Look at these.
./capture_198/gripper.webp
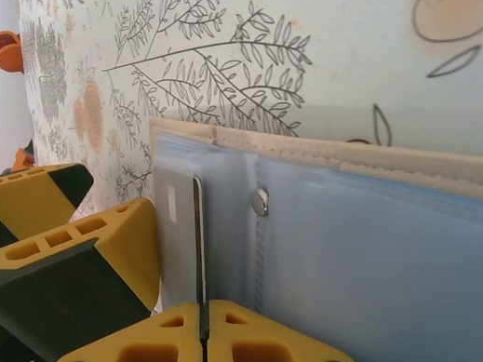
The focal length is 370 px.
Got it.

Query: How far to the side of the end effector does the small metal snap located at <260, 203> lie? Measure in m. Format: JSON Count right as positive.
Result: {"right_m": 0.014}
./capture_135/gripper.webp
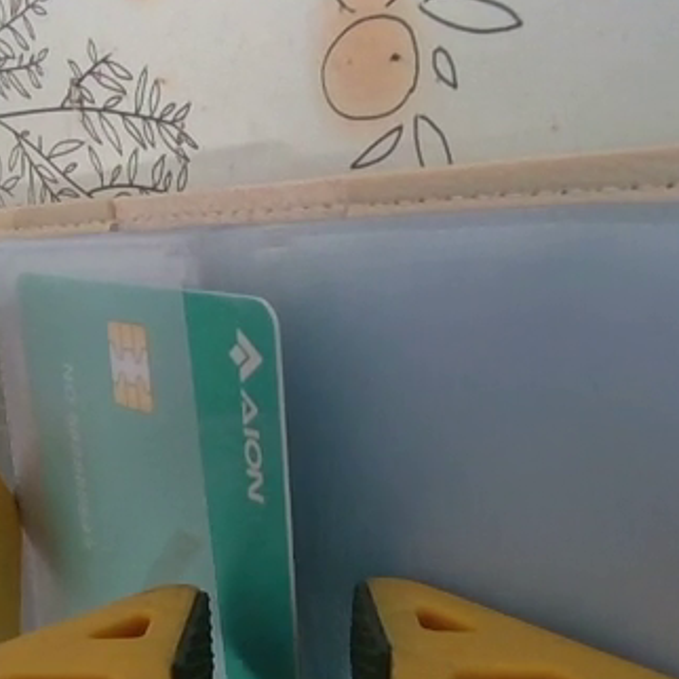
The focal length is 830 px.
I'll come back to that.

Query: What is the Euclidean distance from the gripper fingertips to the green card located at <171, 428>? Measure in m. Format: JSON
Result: {"answer_m": 0.029}
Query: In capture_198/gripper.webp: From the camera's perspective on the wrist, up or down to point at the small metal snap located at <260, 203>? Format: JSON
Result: {"answer": "up"}
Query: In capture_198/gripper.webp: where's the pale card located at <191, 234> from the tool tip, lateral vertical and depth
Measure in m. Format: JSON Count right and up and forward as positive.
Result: {"right_m": -0.004, "up_m": 0.008, "forward_m": 0.027}
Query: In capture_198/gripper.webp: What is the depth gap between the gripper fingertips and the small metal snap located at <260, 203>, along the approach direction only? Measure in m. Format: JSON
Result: {"answer_m": 0.015}
